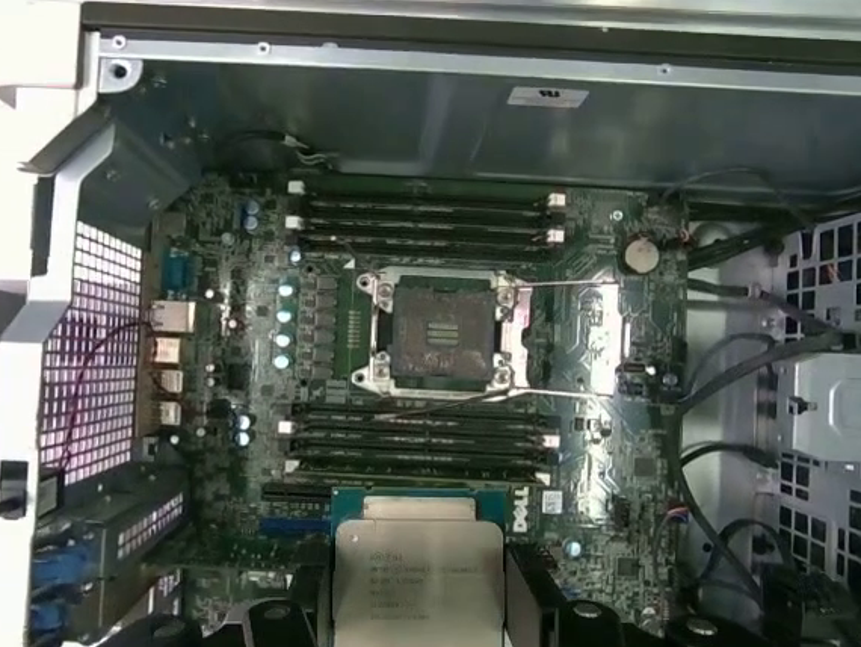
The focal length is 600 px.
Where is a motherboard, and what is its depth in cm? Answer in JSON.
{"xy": [366, 333], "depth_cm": 35.1}
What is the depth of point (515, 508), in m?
0.347
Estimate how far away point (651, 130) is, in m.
0.269
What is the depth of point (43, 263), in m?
0.217
